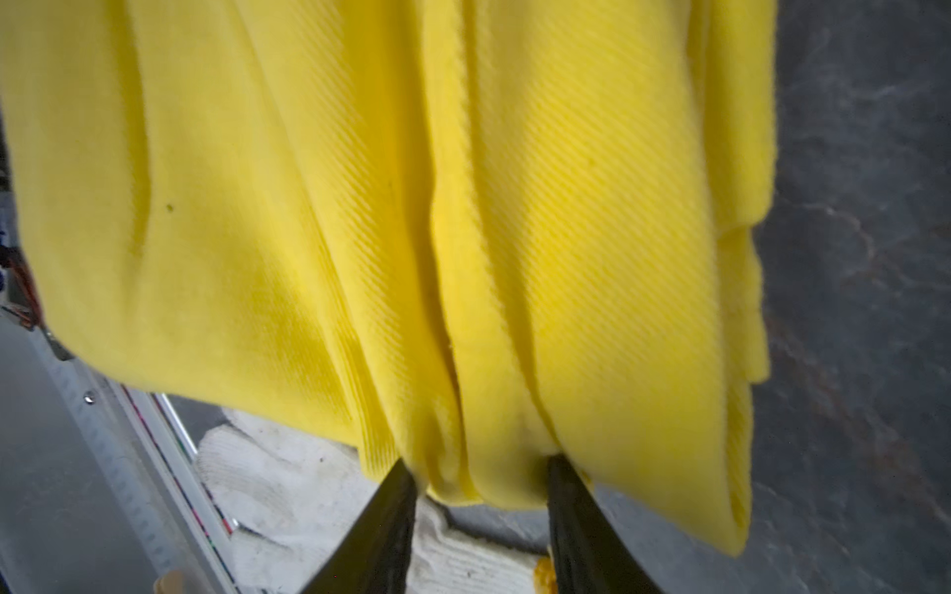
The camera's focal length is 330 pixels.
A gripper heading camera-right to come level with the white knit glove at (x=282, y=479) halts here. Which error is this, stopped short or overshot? overshot
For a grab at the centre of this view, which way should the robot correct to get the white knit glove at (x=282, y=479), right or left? left
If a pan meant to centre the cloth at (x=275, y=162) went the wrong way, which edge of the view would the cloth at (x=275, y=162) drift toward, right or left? left
